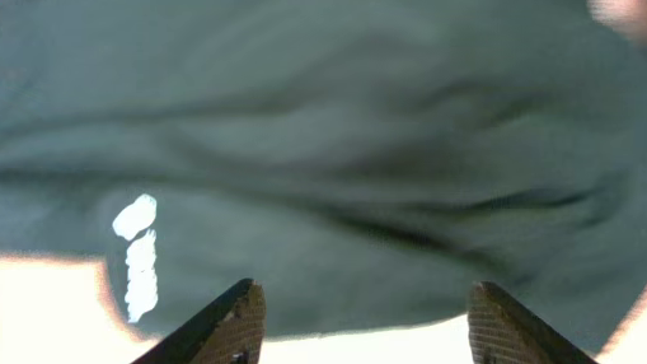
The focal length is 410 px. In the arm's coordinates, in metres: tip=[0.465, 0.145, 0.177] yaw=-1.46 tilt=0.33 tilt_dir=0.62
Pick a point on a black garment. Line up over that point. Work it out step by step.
Black garment: pixel (395, 135)
Going straight down, the gripper lands at: (411, 164)
Error right in the picture ~ -0.010 m
Error up in the picture ~ 0.019 m
Picture right, in the arm's axes = (cos(yaw), sin(yaw)) = (cos(-1.46), sin(-1.46)) = (0.111, -0.994)
Picture up, in the arm's axes = (-sin(yaw), cos(yaw)) = (0.994, 0.111)
Move = error right * picture right + error up * picture up = -0.010 * (0.111, -0.994) + 0.019 * (0.994, 0.111) = (0.018, 0.012) m
New position = tip + move = (0.465, 0.145) + (0.018, 0.012) = (0.483, 0.157) m
Distance to move = sqrt(0.018**2 + 0.012**2) = 0.022 m
Lined up to begin with (within 0.02 m)? 0.022 >= 0.02, so no
